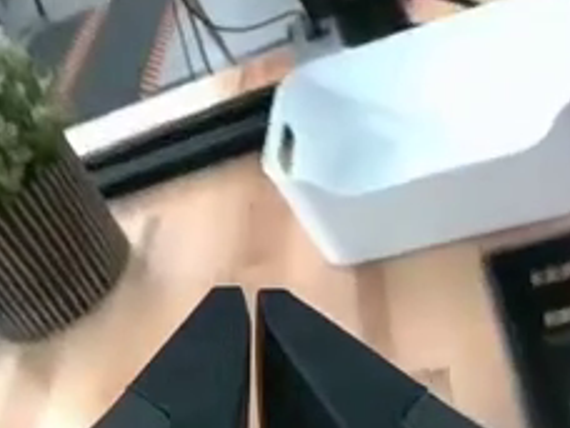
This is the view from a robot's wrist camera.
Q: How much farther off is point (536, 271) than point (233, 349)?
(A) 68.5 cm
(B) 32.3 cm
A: B
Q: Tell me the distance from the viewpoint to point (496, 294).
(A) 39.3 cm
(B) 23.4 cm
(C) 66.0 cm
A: A
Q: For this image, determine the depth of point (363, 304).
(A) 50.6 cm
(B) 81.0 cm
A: A
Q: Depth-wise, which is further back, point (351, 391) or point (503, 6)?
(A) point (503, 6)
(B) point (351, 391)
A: A
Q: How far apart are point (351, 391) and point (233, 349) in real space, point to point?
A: 1.4 cm
